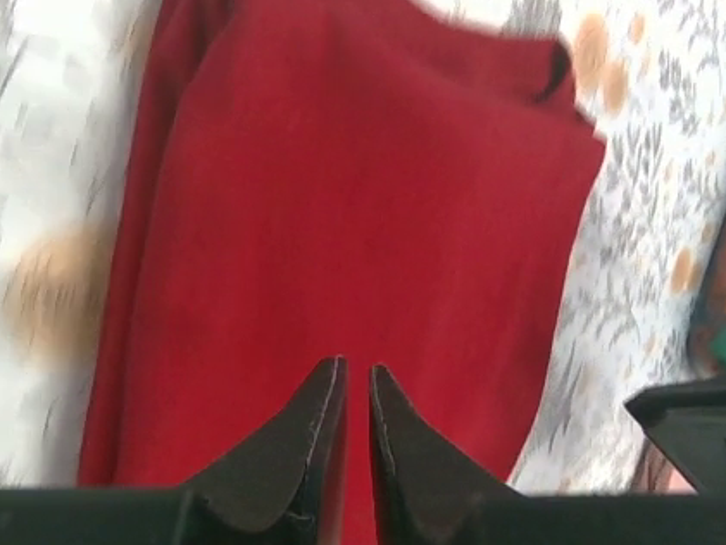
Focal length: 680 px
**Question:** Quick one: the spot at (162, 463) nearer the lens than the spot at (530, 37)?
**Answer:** Yes

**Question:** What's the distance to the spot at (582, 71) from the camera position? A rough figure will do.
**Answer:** 36 centimeters or so.

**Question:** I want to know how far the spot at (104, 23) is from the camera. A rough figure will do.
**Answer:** The spot at (104, 23) sits about 17 centimeters away.

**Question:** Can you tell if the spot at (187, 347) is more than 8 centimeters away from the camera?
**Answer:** Yes

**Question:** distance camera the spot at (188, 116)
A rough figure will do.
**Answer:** Maybe 17 centimeters.

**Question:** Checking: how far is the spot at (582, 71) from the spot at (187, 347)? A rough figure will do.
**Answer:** That's roughly 27 centimeters.

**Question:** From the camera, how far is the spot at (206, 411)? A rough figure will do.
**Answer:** Close to 19 centimeters.

